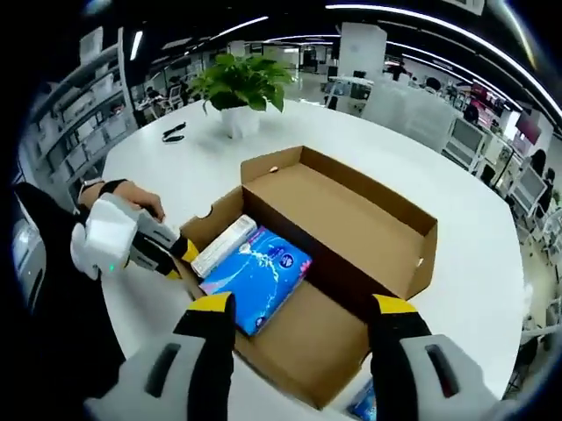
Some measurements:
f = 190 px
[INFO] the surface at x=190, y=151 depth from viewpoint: 584 mm
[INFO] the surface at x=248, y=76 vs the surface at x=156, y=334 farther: The surface at x=248, y=76
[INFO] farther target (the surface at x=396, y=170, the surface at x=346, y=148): The surface at x=346, y=148
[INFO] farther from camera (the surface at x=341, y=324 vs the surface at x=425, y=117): The surface at x=425, y=117
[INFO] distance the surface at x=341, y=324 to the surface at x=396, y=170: 467 mm
